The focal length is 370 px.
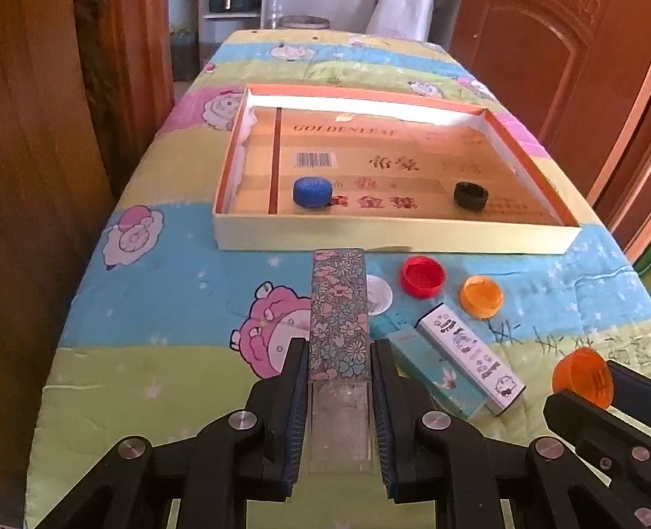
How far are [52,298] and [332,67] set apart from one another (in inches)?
20.15

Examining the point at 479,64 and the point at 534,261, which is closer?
the point at 534,261

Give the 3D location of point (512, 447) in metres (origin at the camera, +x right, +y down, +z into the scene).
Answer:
(0.044, 0.044, 0.071)

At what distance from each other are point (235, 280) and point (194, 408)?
90mm

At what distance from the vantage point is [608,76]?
0.523 meters

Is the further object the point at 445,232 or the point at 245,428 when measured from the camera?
the point at 445,232

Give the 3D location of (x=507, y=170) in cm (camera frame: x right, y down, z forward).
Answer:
(19.9, -10.3, 35.9)

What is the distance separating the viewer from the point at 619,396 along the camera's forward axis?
0.376 feet

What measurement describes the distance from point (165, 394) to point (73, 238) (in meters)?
0.150

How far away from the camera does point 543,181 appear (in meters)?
0.314

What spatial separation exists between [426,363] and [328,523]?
10.4 cm

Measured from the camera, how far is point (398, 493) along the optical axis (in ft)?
0.219

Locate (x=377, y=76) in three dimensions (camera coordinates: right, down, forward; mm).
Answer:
(79, -294, 521)

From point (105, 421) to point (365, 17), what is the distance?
241.8 centimetres

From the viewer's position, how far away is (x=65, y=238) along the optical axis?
0.735 feet

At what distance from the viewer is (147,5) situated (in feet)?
0.925

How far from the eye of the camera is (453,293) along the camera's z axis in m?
0.246

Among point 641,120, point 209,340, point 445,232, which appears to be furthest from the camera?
point 641,120

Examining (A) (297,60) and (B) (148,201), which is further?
(A) (297,60)

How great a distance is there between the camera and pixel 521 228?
0.255m

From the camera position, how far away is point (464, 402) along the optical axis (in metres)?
0.184

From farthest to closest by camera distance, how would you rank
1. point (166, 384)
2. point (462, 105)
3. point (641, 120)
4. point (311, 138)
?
point (641, 120)
point (462, 105)
point (311, 138)
point (166, 384)

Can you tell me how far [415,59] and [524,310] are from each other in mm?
581
